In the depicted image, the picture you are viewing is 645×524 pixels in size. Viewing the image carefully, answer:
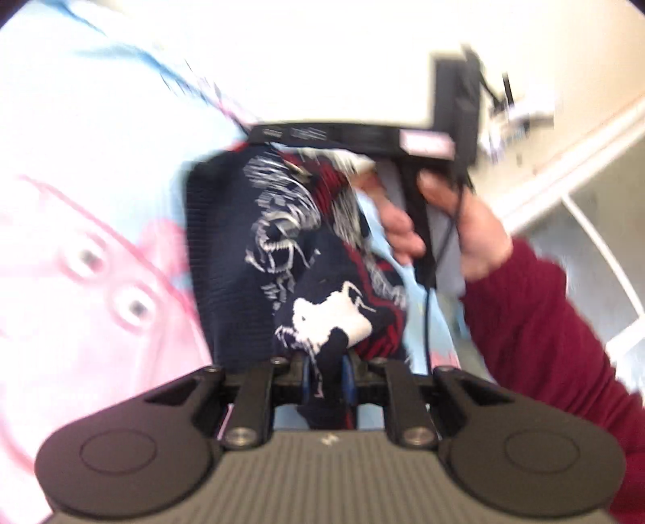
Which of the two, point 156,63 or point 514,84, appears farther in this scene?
point 514,84

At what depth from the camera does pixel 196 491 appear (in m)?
0.041

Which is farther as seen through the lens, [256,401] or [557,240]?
[557,240]

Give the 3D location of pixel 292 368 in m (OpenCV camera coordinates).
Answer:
(-0.014, 0.034, 0.110)

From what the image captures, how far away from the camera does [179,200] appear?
0.206m

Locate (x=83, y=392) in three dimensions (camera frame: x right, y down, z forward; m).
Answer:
(-0.109, 0.051, 0.092)

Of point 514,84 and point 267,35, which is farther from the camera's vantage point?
point 514,84

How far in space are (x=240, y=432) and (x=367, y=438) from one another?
2.9 centimetres

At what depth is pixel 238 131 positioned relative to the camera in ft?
1.161

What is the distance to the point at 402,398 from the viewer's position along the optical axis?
0.077 m

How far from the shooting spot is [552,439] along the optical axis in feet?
0.156

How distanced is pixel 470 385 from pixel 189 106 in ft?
1.221

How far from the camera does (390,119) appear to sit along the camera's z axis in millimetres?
561

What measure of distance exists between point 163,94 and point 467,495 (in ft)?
1.259

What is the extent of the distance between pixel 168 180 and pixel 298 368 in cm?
18.7

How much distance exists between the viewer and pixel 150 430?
55mm

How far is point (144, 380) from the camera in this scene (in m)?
0.124
